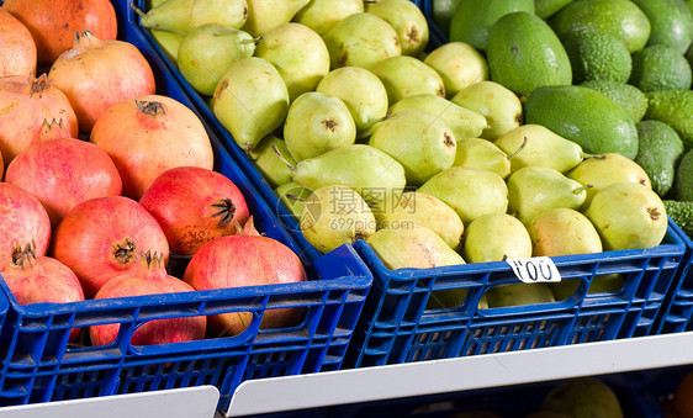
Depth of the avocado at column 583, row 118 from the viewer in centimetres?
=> 101.3cm.
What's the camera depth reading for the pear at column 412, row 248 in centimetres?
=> 81.5cm.
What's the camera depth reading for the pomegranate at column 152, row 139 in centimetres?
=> 89.4cm.
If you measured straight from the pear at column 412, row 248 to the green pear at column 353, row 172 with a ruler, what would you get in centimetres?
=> 10.2cm.
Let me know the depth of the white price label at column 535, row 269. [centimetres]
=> 80.0cm.
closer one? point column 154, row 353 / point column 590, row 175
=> Point column 154, row 353.
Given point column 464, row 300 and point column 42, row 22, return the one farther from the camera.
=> Point column 42, row 22.
